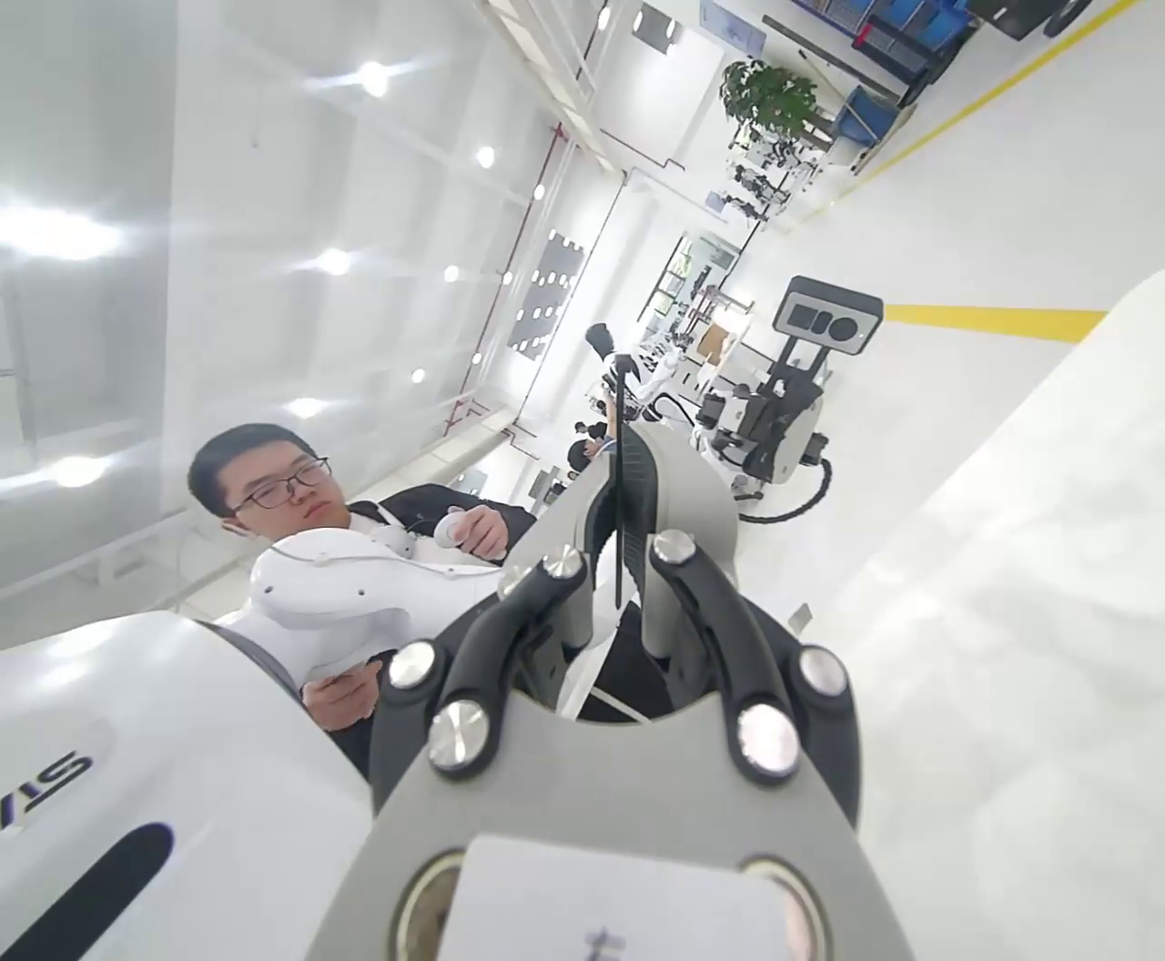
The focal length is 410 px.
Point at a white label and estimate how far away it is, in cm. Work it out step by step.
Position in the image: (619, 897)
Edge pixels: (453, 898), (794, 898)
Span in the image = 794 - 453 = 341 px
True span ≈ 3.9 cm
Depth = focal length × true span / span in the image = 410 × 3.9 / 341 = 4.7 cm
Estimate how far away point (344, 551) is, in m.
0.427
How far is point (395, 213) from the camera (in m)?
4.945
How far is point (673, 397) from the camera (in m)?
3.192
